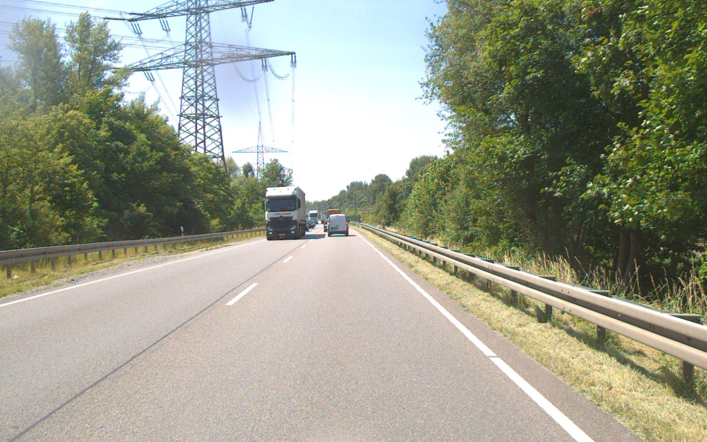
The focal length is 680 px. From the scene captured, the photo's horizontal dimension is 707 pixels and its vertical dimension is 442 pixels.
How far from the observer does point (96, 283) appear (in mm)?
15982

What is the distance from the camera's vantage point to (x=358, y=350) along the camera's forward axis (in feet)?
25.9

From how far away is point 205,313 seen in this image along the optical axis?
1095cm

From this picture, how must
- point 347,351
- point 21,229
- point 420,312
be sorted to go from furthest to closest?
point 21,229 > point 420,312 > point 347,351

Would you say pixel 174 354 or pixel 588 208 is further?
pixel 588 208

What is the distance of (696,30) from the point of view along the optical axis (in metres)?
10.3

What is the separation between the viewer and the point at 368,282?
648 inches

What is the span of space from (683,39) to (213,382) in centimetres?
873

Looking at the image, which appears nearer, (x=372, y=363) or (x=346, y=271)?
(x=372, y=363)

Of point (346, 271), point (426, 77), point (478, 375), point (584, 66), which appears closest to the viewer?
point (478, 375)

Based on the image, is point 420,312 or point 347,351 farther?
point 420,312

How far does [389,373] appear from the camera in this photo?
22.3 ft

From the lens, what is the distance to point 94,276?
1803 cm

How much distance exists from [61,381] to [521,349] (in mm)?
4993

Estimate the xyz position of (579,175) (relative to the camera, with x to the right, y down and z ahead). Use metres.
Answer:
(5.60, -1.07, 16.83)

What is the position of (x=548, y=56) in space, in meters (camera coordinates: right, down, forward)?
(5.01, -4.04, 17.47)

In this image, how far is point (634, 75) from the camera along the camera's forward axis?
46.2ft

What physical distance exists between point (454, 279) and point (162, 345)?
9.13m

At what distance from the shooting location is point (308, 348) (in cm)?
806

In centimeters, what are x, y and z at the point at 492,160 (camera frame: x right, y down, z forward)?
(388, -162, 1896)

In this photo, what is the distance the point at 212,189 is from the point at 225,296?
201 ft

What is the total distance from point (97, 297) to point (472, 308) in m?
7.12

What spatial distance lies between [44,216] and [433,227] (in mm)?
20812
